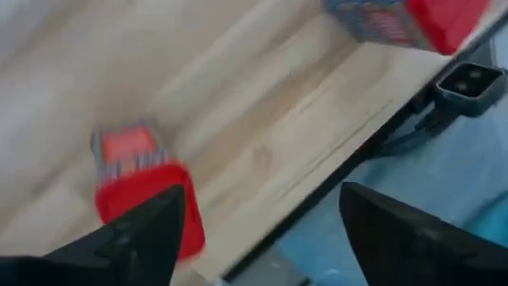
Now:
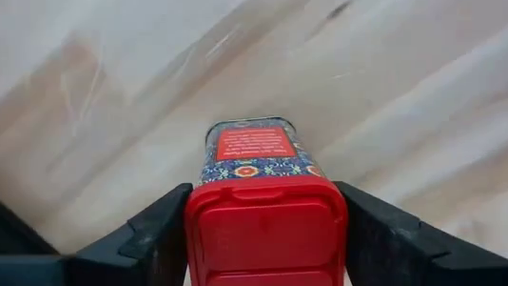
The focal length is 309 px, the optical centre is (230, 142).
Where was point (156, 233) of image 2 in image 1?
on the gripper
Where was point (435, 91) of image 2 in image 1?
[220, 51]
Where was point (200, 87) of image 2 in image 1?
[26, 57]
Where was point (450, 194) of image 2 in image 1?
[245, 126]
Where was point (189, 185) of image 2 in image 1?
on the gripper
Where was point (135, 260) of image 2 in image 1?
on the gripper
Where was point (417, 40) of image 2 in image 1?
[200, 14]
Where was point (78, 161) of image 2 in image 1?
out of view
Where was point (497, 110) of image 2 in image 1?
[261, 63]
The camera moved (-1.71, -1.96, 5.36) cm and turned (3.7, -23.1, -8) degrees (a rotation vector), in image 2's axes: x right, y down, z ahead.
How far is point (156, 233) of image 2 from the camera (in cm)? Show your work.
In image 1: it moves with the camera, so can't triangulate
Depth by eye ≈ 6.9 cm
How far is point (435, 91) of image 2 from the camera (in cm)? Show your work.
In image 1: (220, 51)
Lens distortion: small
Without the rotation = (220, 51) rotated by (-3.7, 23.1, 8) degrees = (362, 75)
Parallax in x = 362 - 435 = -73 px
Pixels from centre = 362 - 230 = 132 px
Depth = (focal length * move right - pixels from centre * move ahead) / parallax = (309 * (-1.71) - 132 * 5.36) / (-73) = (-528.39 - 707.52) / (-73) = -1235.91 / (-73) = 16.9 cm
